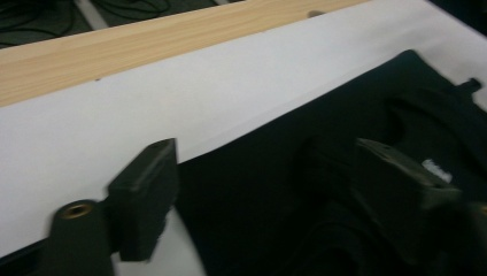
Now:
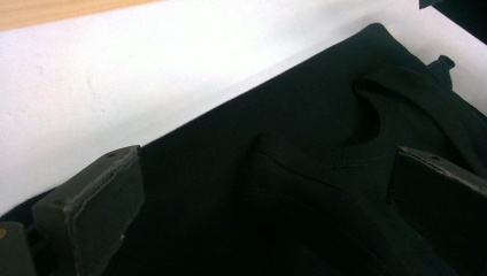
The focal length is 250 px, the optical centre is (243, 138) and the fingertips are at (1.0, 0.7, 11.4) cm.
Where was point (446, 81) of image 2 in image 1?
[469, 101]
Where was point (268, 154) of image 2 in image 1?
[318, 149]
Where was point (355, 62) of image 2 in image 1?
[390, 83]
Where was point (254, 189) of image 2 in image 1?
[308, 171]
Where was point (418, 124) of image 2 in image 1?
[441, 135]
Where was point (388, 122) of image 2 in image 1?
[414, 132]
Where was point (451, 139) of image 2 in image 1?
[468, 149]
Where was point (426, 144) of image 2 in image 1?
[443, 150]
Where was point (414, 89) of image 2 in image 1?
[437, 107]
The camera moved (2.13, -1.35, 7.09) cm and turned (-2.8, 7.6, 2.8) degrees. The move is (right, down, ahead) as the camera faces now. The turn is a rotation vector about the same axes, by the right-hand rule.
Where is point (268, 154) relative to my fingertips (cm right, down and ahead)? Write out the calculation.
In image 1: (318, 149)
Lens distortion: small
With the camera's turn undone = (318, 149) rotated by (2.8, -7.6, -2.8) degrees = (283, 134)
Disparity in y = 134 - 154 = -20 px
Pixels from centre = 134 - 138 = -4 px
Depth = (focal length * move down - pixels from centre * move ahead) / disparity = (250 * (-1.35) - (-4) * 7.09) / (-20) = (-337.5 - (-28.36)) / (-20) = -309.14 / (-20) = 15.5 cm
Right of the camera = (x - centre x) * depth / focal length = (268 - 243) * 15.5 / 250 = 1.6 cm
Down from the camera = (y - centre y) * depth / focal length = (154 - 138) * 15.5 / 250 = 1.0 cm
Offset = (right, down, depth) - fingertips = (1.6, 1.0, 15.5) - (1.0, 0.7, 11.4) = (0.6, 0.3, 4.1) cm
Would the fingertips close on that exact spot? no
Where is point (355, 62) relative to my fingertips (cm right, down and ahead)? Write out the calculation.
In image 1: (390, 83)
Lens distortion: small
With the camera's turn undone = (390, 83) rotated by (2.8, -7.6, -2.8) degrees = (347, 68)
Disparity in x = 347 - 355 = -8 px, too small to triangulate
Estimated depth: about 24.8 cm
Right of the camera = (x - centre x) * depth / focal length = (355 - 243) * 24.8 / 250 = 11.1 cm
Down from the camera = (y - centre y) * depth / focal length = (62 - 138) * 24.8 / 250 = -7.5 cm
Offset = (right, down, depth) - fingertips = (11.1, -7.5, 24.8) - (1.0, 0.7, 11.4) = (10.1, -8.2, 13.4) cm
Would the fingertips close on that exact spot? no
